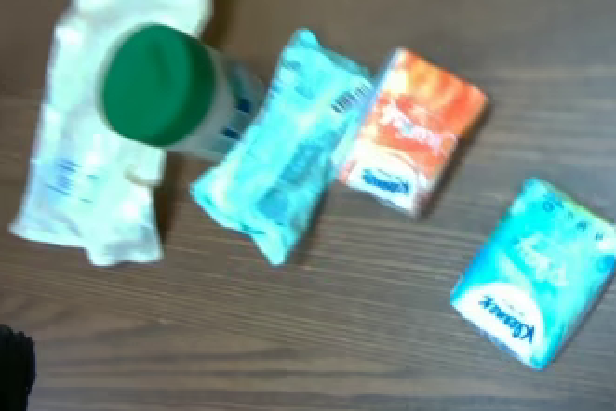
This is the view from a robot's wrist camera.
how far left-right is the orange packet at <427, 106> relative to the hand
right: 4.2cm
Tell me whether the teal packet at <529, 287> sits left of the fingers. Yes or no?
no
Compute the depth of the teal packet at <529, 287> in camera coordinates.
27.6cm
Are my fingertips within 20cm of the green-lidded jar? Yes or no?
no
What's the along-axis gap between the gripper tips and the orange packet at <427, 106>?
21.2cm
